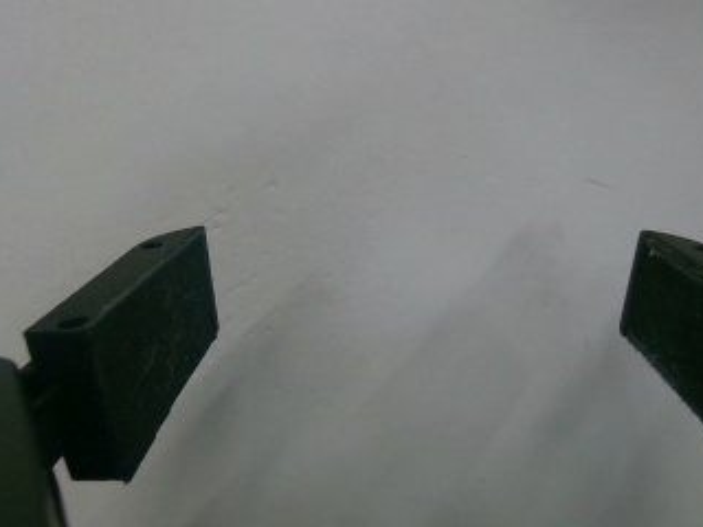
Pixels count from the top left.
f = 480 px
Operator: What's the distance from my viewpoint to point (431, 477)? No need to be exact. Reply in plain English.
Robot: Looking through the camera, point (431, 477) is about 109 mm away.
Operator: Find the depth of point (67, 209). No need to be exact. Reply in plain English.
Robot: The depth of point (67, 209) is 138 mm.
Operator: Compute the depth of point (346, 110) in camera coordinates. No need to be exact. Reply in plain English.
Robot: The photo places point (346, 110) at a depth of 148 mm.
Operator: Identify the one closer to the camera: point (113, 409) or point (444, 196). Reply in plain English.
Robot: Weighing point (113, 409) against point (444, 196) for camera distance, the nearer is point (113, 409).
